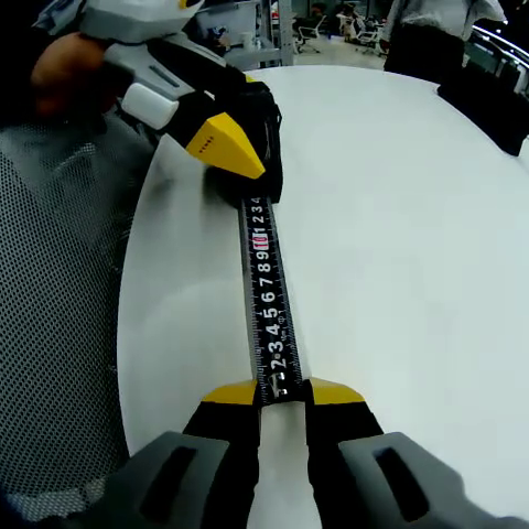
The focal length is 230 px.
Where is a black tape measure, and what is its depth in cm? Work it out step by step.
Pixel: (271, 336)
Endpoints: (247, 303), (286, 297)
Size in the image = sqrt((286 - 247)^2 + (303 - 297)^2) = 39 px
Physical size: about 2.3 cm
Depth = focal length * physical size / size in the image = 230 * 2.3 / 39 = 13.6 cm
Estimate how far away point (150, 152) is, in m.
0.24
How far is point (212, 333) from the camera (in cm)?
14.3
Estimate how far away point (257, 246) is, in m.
0.15
